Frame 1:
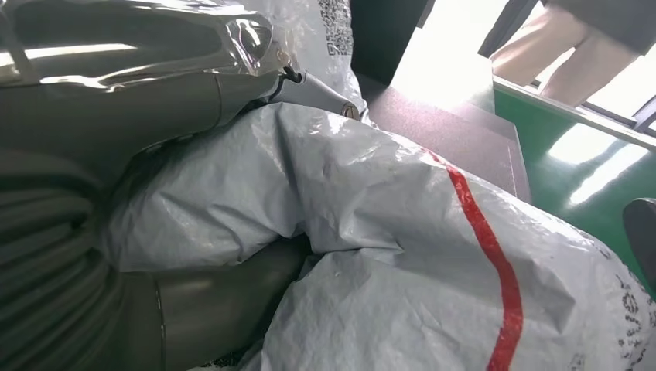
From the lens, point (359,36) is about 11.5 inches away.
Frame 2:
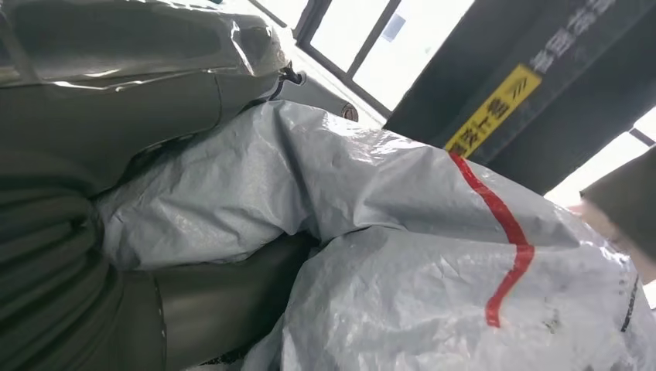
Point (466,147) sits 10.4 inches from the camera.
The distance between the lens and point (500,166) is 10.1 inches.
